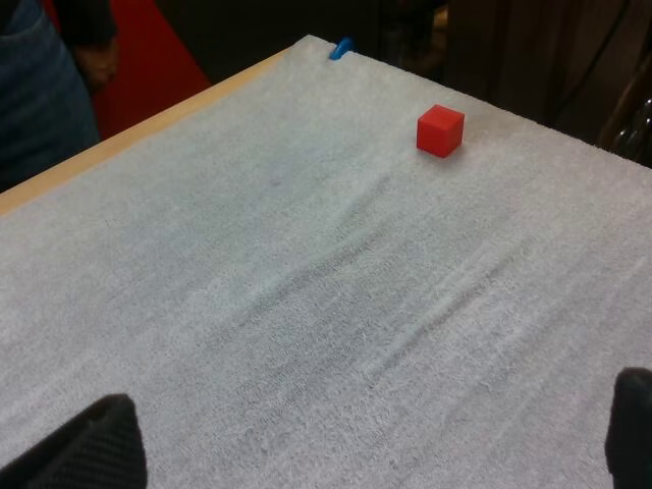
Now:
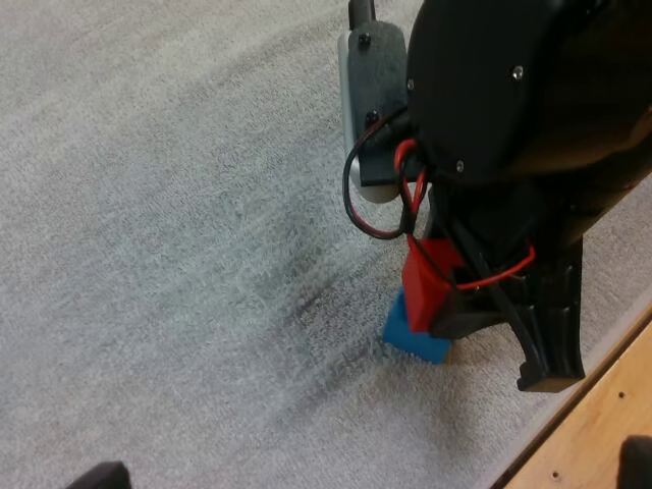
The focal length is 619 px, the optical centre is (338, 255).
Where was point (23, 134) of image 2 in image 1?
[70, 403]
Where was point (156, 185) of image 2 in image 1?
[187, 434]
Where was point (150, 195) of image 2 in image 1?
[182, 444]
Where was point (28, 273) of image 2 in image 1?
out of view
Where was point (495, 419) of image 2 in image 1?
out of view
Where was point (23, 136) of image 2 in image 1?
[70, 404]
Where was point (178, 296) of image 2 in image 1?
out of view
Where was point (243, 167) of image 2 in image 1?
[265, 406]
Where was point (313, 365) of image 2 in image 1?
out of view
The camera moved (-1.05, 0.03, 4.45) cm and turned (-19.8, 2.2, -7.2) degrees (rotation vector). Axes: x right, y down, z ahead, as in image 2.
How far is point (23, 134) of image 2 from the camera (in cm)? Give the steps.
Match in image 1: (70, 403)
Lens distortion: small
Corrected for the turn = (70, 403) rotated by (19.8, -2.2, 7.2) degrees = (42, 151)
Parallax in x = 42 − 23 = 19 px
Pixels from centre = 42 − 338 = -296 px
Depth = (focal length × move right − pixels from centre × move ahead) / parallax = (619 × (-1.05) − (-296) × 4.45) / 19 = (-649.95 − (-1317.2)) / 19 = 667.25 / 19 = 35.1 cm
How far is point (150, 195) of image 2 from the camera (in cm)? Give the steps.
Match in image 1: (182, 444)
Lens distortion: small
Corrected for the turn = (182, 444) rotated by (19.8, -2.2, 7.2) degrees = (154, 204)
Parallax in y = 204 − 195 = 9 px, too small to triangulate
Depth by eye ≈ 35.6 cm
